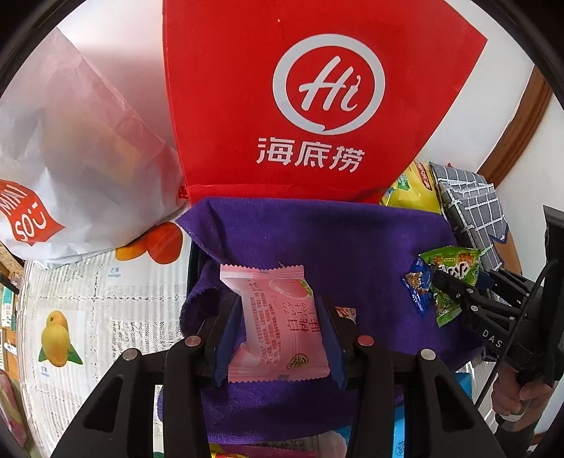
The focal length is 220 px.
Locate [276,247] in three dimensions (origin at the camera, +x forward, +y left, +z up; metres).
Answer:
(0.219, 0.002, -0.002)

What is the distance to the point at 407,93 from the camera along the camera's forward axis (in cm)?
11.5

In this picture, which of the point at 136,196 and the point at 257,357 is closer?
the point at 257,357

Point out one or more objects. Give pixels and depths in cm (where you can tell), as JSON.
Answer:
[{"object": "small blue packet", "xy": [418, 285], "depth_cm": 21.2}, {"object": "red paper bag", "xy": [300, 106], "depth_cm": 13.3}, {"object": "purple cloth", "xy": [335, 240], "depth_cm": 23.5}, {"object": "white plastic bag", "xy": [71, 159]}, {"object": "green packet", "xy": [455, 264], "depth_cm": 16.4}, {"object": "pink peach-print snack packet", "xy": [275, 328], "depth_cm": 10.2}]

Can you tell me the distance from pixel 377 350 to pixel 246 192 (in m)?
0.176

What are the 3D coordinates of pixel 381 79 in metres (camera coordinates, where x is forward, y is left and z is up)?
(0.109, -0.075, 0.119)

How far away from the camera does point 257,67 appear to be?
4.02 inches

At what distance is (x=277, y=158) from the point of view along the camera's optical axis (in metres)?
0.175

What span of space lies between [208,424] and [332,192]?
234mm

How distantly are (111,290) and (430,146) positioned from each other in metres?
0.541

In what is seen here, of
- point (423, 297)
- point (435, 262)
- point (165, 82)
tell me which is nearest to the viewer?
point (165, 82)

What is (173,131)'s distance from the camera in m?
0.133

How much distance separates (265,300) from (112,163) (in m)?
0.154

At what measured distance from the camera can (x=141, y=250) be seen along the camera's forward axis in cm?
19.6

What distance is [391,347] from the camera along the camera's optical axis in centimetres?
18.3

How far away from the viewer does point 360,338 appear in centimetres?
7.4

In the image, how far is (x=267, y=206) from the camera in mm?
209
